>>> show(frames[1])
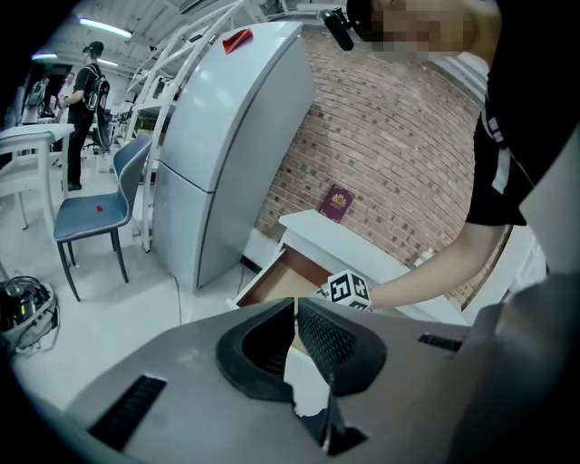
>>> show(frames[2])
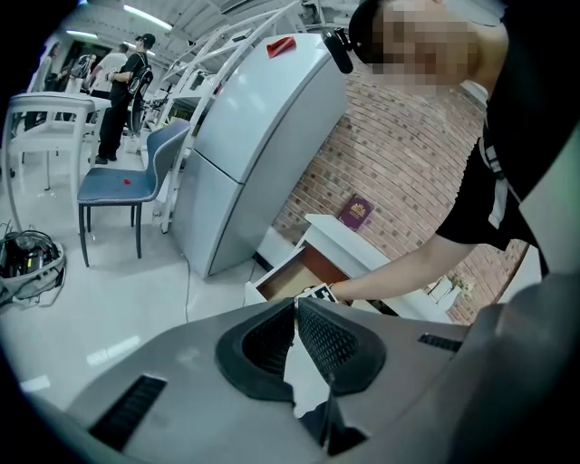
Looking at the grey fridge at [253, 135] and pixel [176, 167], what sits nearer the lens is the grey fridge at [253, 135].
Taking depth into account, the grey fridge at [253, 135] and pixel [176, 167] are 0.607 m apart.
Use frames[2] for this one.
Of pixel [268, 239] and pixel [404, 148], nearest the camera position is pixel [404, 148].
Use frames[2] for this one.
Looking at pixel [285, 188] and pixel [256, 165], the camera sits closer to pixel [256, 165].
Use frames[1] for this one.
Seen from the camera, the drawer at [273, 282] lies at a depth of 0.513 m.
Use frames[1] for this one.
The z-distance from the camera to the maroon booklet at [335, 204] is 0.860 m.
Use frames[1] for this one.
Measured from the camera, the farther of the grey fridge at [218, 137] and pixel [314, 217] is pixel [314, 217].
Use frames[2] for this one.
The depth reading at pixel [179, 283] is 0.665 m.
